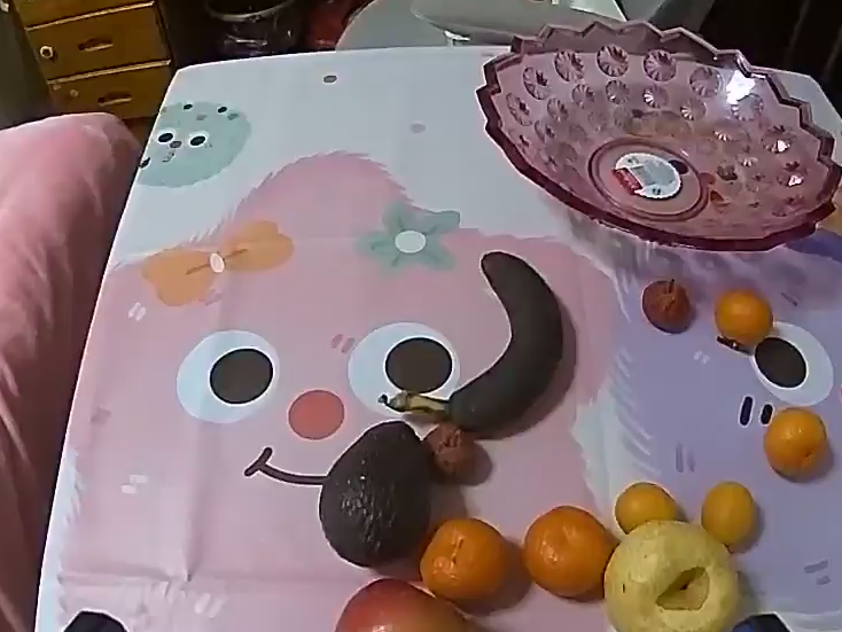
Which way should a wrist camera swing, left or right, to re-center its view from the dark avocado at 375,494 to the small orange fruit at 567,546?
=> Right.
Which direction, right or left in the image, do you nudge the small orange fruit at 567,546 to move it farther from the dark avocado at 375,494?
=> Right.
